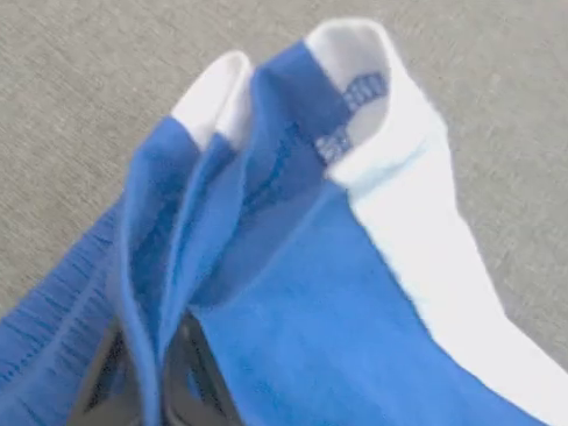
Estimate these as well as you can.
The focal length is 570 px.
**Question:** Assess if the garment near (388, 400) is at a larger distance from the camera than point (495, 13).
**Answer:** Nope.

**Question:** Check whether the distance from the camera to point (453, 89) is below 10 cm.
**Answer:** Nope.

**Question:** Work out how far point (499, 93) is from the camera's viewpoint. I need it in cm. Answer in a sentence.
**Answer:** Along the camera's viewing axis, point (499, 93) is 25.1 cm out.

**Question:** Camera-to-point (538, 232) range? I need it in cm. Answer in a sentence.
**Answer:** The camera is separated from point (538, 232) by 22.4 cm.

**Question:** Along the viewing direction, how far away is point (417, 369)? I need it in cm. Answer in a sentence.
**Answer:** From where the picture was taken, point (417, 369) is about 17.1 cm away.

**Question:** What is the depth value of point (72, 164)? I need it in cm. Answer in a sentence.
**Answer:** The image puts point (72, 164) at a depth of 17.9 cm.

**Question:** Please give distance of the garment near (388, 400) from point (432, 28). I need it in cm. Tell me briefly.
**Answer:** Straight-line distance, the garment near (388, 400) to point (432, 28): 15.9 cm.

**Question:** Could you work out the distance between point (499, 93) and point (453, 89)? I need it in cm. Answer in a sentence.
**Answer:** Point (453, 89) lies at a distance from point (499, 93) of about 2.0 cm.

